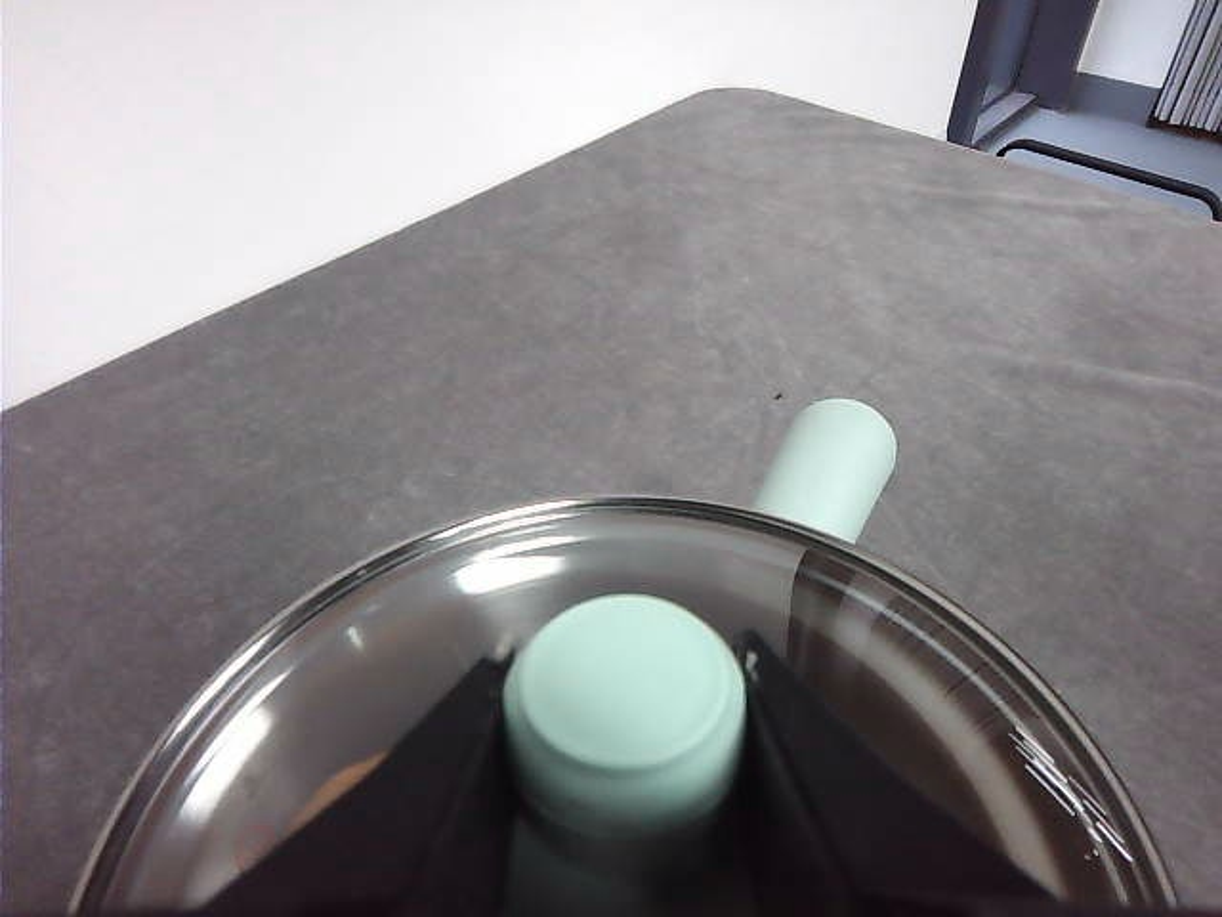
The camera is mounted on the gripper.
Operator: Teleop here, how wide is the small mint-green knob located at (625, 702) so I can set the jaws? Tell me briefly.
Robot: The small mint-green knob located at (625, 702): about 26 millimeters.
